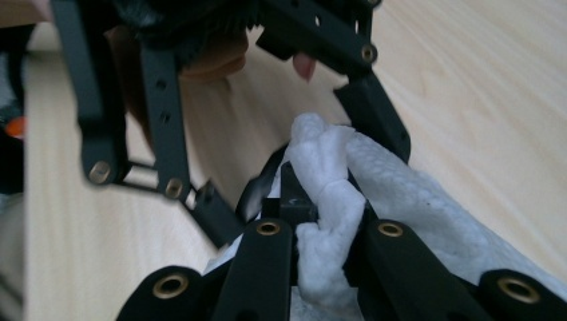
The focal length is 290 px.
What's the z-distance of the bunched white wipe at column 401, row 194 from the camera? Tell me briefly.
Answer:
Close to 8.2 centimeters.
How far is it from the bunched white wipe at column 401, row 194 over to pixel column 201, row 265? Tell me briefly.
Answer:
About 10.0 centimeters, straight-line.
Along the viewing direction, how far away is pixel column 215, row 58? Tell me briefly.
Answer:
Roughly 13.4 centimeters.
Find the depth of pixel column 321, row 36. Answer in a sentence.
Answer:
It's about 10.3 centimeters away.
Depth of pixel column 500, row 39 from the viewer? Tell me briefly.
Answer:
About 19.4 centimeters.
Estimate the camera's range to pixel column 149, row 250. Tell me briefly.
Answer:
Estimated at 14.3 centimeters.
